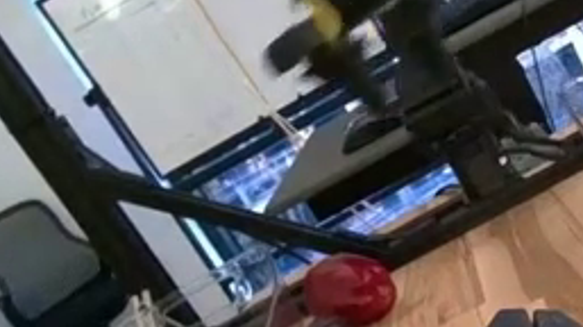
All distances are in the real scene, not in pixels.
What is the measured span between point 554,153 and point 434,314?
25.4 cm

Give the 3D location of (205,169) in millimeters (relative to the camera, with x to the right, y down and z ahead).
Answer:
(-362, 30, 3486)

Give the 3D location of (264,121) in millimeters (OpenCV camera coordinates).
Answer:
(-102, -182, 3401)

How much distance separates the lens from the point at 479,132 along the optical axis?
0.735 metres

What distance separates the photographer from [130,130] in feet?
11.582

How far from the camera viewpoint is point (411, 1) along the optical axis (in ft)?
2.002

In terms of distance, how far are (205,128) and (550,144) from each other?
9.085 feet

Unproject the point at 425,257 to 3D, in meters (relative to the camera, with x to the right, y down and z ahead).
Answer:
(0.137, 0.096, 0.746)

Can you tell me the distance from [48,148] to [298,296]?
0.940 feet

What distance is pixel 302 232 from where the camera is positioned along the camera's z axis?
0.783 m

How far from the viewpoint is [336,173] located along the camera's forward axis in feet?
3.644

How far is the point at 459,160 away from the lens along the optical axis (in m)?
0.743

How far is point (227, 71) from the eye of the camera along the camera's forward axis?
338.3cm

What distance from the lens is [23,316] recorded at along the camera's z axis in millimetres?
3561

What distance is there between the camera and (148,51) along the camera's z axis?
11.312ft
